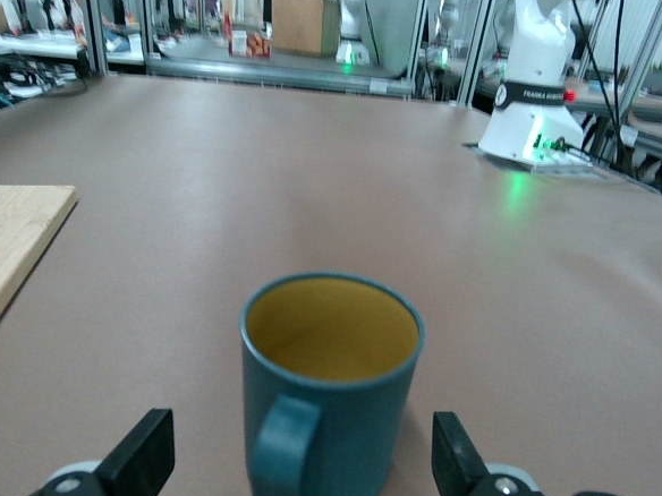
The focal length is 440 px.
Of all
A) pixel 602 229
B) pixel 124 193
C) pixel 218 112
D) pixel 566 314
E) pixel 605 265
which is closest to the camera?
pixel 566 314

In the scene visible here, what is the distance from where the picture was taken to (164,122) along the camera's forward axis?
0.878 metres

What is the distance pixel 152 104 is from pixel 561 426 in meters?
1.038

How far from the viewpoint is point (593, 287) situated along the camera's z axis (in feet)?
1.425

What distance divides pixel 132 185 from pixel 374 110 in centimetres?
83.0

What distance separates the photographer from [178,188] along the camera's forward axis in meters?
0.570

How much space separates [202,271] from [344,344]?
8.25 inches

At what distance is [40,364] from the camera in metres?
0.276

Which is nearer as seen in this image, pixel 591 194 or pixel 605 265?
pixel 605 265

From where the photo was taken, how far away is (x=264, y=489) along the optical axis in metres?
0.153

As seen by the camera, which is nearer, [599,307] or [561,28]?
[599,307]

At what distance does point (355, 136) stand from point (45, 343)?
743 mm

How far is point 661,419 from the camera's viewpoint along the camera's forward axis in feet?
0.932

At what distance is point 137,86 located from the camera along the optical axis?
1.219 meters

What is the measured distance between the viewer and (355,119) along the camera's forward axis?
1091 mm

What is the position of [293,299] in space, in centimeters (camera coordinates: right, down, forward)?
(-1.8, 2.5, 21.3)

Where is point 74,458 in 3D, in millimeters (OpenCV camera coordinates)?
(-131, 107, 221)

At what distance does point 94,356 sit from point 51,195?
0.262 metres

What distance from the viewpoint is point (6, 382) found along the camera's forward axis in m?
0.260

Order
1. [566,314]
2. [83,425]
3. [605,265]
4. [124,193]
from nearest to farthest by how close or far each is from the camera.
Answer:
[83,425], [566,314], [605,265], [124,193]

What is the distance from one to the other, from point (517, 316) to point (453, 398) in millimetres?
129

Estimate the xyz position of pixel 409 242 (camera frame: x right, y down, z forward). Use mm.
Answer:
(87, -6, 488)

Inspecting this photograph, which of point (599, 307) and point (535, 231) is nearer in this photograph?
point (599, 307)
